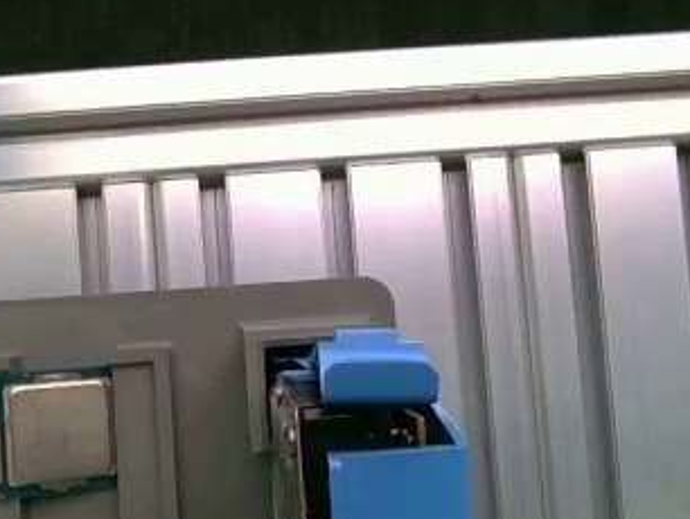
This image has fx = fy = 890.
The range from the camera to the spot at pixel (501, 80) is 298 millimeters.
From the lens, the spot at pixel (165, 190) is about 287 millimeters away.
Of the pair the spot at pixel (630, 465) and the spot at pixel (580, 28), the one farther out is the spot at pixel (580, 28).
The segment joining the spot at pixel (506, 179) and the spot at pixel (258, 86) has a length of 87 millimeters.
